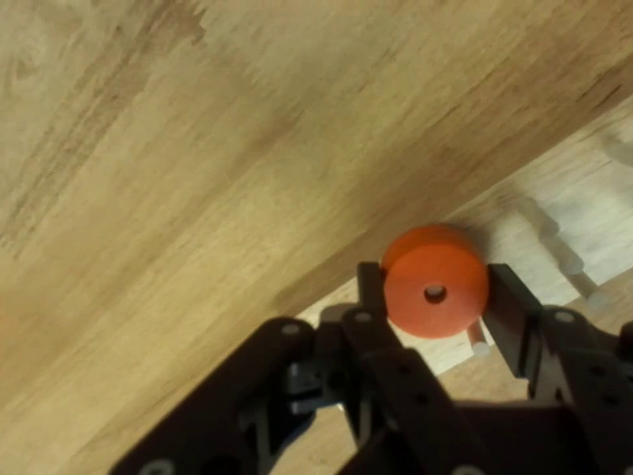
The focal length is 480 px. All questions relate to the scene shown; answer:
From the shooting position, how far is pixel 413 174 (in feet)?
0.588

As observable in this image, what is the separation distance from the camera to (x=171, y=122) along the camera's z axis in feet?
0.614

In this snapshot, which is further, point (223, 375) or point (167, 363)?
point (167, 363)

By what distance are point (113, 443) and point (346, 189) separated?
173mm

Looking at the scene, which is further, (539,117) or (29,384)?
(29,384)

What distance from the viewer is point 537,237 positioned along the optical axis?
0.172 meters

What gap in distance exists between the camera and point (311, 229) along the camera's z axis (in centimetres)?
19.2

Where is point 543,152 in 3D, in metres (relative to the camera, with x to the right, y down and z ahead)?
(0.081, -0.030, 0.167)

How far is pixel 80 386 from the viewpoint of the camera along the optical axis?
235mm

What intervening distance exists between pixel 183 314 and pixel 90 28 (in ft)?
0.382

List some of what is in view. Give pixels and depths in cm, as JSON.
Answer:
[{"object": "orange disc", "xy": [436, 272], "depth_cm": 15.3}]

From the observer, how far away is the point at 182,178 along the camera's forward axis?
194 mm

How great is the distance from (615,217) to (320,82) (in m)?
0.114

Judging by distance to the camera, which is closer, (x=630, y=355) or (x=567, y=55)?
(x=630, y=355)

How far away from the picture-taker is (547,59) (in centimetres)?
16.0

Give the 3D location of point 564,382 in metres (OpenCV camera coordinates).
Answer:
(0.048, 0.028, 0.092)

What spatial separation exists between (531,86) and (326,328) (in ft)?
0.361

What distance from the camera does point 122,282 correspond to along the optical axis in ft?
0.698
